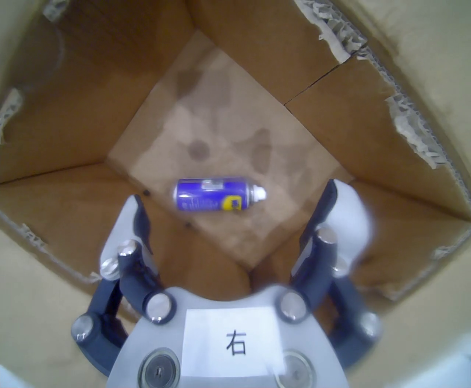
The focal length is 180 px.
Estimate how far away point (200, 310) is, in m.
0.062
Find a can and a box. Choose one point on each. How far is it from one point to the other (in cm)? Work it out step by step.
Can: at (216, 194), depth ≈ 21.9 cm
Box: at (73, 109), depth ≈ 14.7 cm
Gap across the image ≈ 14.3 cm
Depth gap = 21.9 − 14.7 = 7.2 cm
Straight-line distance = √(gap across the image² + depth gap²) = √(14.3² + 7.2²) = 16.0 cm
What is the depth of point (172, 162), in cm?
25.3
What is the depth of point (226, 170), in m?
0.254
